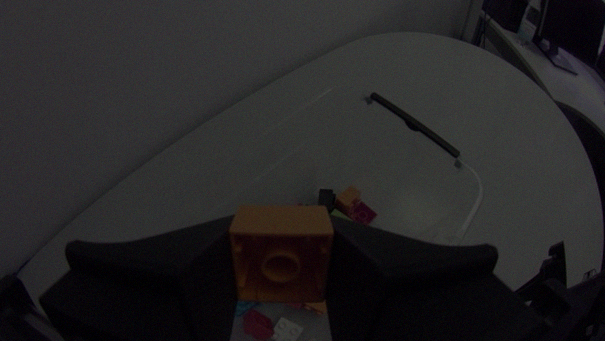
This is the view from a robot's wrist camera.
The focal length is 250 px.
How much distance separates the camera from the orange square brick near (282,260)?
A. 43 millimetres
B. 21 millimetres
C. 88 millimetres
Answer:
C. 88 millimetres
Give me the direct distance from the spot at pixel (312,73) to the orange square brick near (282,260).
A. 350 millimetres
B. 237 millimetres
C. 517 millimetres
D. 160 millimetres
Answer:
C. 517 millimetres
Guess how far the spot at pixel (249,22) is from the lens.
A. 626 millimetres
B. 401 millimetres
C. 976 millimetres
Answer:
B. 401 millimetres
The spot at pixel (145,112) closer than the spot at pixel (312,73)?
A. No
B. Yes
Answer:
B. Yes
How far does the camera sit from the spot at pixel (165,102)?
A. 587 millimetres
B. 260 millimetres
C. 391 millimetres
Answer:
C. 391 millimetres
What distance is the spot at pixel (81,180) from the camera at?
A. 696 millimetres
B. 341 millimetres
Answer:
B. 341 millimetres
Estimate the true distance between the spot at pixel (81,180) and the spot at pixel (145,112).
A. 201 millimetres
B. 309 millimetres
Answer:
A. 201 millimetres
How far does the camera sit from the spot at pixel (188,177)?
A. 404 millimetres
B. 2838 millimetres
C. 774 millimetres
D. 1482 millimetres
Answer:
A. 404 millimetres
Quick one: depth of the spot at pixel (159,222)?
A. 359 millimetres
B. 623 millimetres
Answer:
A. 359 millimetres
